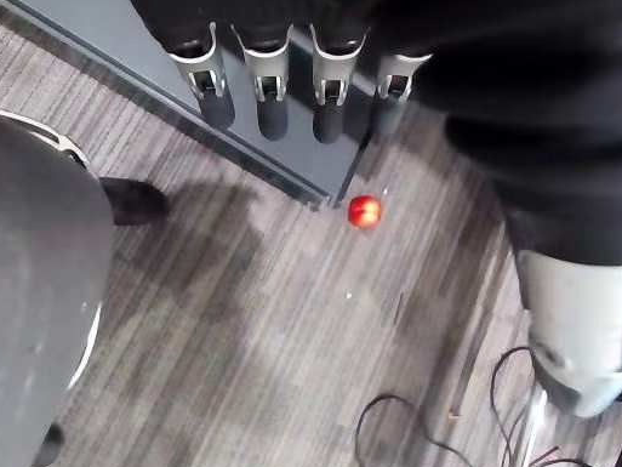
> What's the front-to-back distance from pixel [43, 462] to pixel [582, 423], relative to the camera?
about 0.482 metres
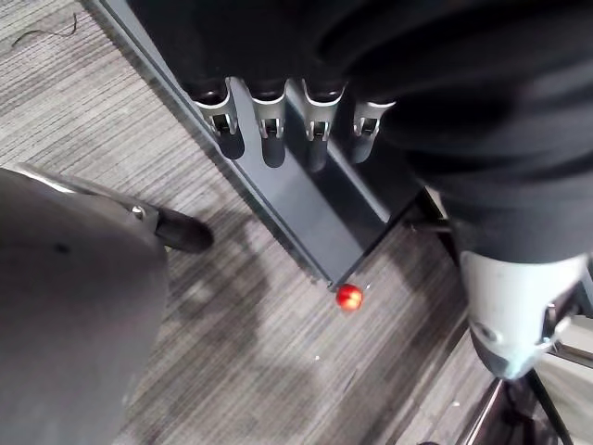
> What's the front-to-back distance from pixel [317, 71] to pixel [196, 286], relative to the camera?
about 0.510 metres
